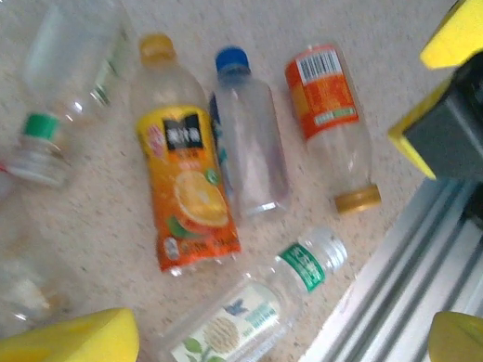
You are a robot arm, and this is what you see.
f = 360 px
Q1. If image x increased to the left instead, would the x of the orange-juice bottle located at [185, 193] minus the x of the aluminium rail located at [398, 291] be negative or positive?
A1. Positive

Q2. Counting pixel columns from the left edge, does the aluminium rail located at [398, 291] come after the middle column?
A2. Yes

